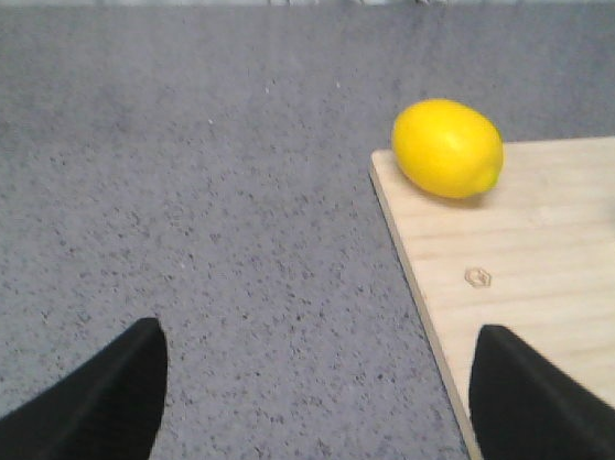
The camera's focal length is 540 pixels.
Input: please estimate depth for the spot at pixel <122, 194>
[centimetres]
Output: 41.5 centimetres
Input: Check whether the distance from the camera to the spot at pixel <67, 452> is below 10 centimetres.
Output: yes
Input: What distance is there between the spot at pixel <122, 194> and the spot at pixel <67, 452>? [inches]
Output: 14.3 inches
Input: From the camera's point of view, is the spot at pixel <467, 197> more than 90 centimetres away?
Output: no
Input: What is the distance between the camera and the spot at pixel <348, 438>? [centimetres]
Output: 29.4 centimetres
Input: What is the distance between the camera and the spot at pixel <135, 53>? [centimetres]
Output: 56.1 centimetres
